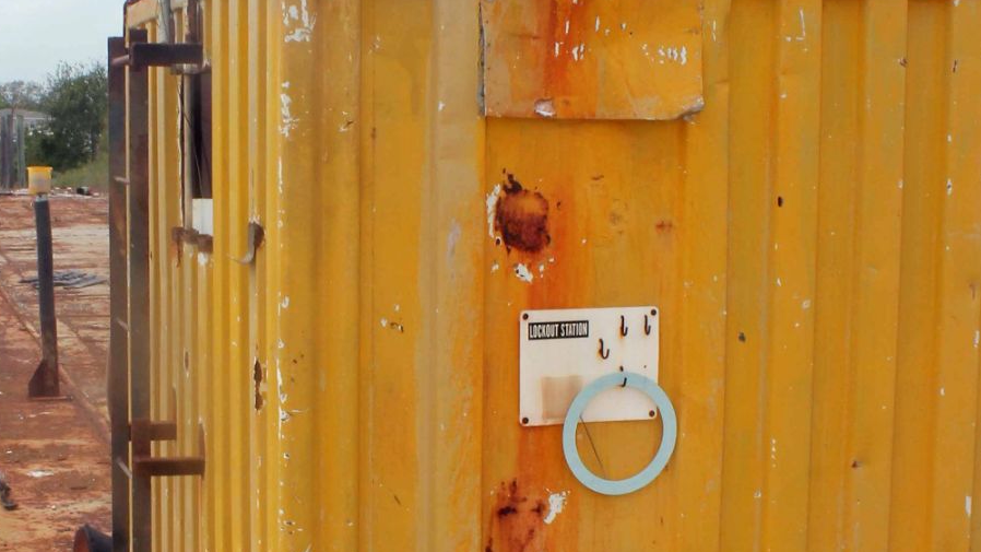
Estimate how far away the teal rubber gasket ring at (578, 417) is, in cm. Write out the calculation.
Edge pixels: (619, 370), (619, 496)
Physical span ~ 28.2 cm
Span in pixels = 496 - 370 = 126 px
Focal length ~ 1650 px
Distance from the camera = focal length * physical span / span in pixels = 1650 * 28.2 / 126 = 369.3 cm
